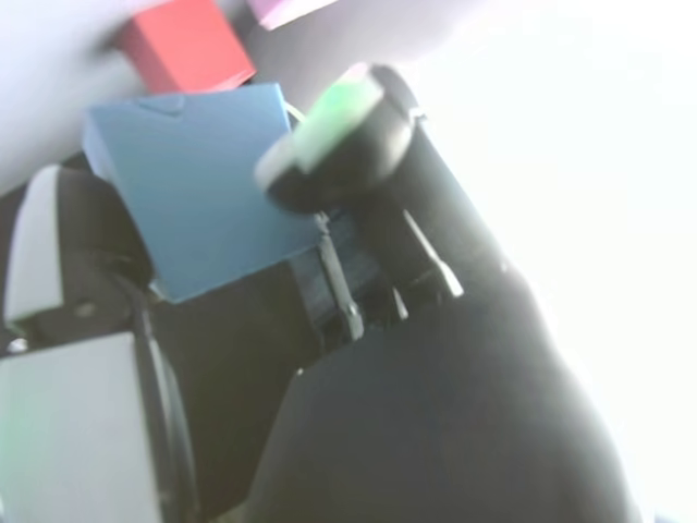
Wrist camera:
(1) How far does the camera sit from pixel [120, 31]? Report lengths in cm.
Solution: 25.2 centimeters
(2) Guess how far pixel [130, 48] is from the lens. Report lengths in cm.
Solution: 26.2 centimeters
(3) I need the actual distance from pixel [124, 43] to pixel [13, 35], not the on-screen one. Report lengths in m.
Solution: 0.095 meters
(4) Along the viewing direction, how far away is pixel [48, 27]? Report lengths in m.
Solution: 0.195 meters
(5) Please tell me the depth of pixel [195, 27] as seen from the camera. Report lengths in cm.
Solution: 25.9 centimeters
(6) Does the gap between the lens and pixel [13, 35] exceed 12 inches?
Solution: no
